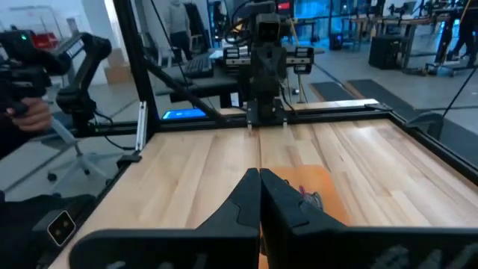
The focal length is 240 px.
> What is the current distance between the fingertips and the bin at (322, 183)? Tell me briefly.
Roughly 41.1 centimetres.
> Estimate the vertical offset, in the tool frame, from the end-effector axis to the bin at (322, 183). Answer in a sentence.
Move the gripper 20.0 centimetres down.
